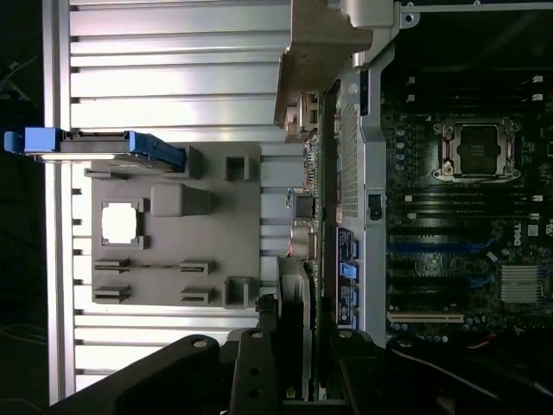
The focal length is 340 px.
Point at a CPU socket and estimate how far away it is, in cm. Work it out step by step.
Location: (477, 153)
Endpoints: (441, 150), (513, 150)
Apparent size = 513 - 441 = 72 px
Real size: about 8.4 cm
Depth = focal length * real size / apparent size = 340 * 8.4 / 72 = 39.7 cm
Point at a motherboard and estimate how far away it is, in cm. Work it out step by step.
Location: (469, 136)
Endpoints: (467, 73), (467, 331)
Apparent size = 331 - 73 = 258 px
Real size: about 30.4 cm
Depth = focal length * real size / apparent size = 340 * 30.4 / 258 = 40.1 cm
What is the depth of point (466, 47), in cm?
33.1
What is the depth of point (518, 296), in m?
0.397
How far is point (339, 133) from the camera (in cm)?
39.2
